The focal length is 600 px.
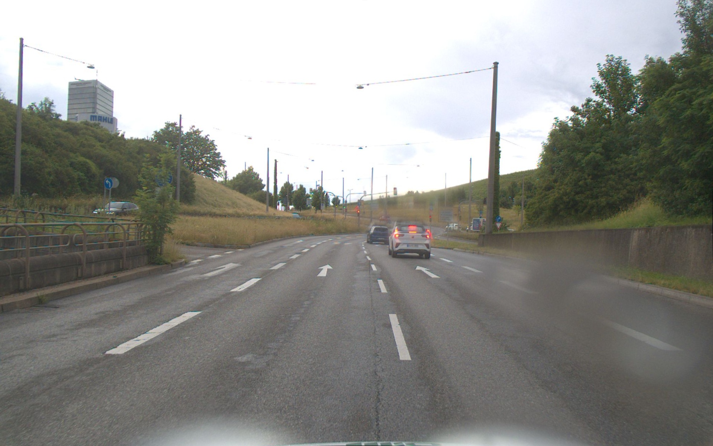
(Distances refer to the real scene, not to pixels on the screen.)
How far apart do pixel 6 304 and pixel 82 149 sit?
5340cm

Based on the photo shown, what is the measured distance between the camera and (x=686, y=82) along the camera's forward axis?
1680 centimetres

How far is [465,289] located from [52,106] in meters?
66.6

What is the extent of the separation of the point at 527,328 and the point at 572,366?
6.99ft

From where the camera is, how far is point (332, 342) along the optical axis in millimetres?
7367

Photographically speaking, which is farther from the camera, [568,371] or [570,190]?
[570,190]

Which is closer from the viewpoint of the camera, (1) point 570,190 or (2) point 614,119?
(1) point 570,190

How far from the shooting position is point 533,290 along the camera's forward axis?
13.1m

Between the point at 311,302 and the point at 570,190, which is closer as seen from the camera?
the point at 311,302

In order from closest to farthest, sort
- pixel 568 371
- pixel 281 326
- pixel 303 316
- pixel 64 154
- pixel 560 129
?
pixel 568 371 < pixel 281 326 < pixel 303 316 < pixel 560 129 < pixel 64 154

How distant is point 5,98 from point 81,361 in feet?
182

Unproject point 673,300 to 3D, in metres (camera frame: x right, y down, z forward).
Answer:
(6.03, 1.50, 11.64)

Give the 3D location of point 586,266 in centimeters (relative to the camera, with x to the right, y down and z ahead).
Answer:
(710, 141, 1898)

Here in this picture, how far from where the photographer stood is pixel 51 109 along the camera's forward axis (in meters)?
67.3

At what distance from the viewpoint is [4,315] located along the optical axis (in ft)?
32.0

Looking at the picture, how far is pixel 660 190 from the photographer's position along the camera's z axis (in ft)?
62.7

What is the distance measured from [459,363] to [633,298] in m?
6.94

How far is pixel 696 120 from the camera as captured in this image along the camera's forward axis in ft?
54.1

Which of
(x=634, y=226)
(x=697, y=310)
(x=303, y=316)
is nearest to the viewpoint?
(x=303, y=316)

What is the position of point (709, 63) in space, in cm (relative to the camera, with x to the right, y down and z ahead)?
(831, -356, 1437)

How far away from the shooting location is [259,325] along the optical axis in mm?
8459

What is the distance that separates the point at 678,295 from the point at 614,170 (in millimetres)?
19054

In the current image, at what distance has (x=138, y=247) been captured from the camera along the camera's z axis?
17.6 metres
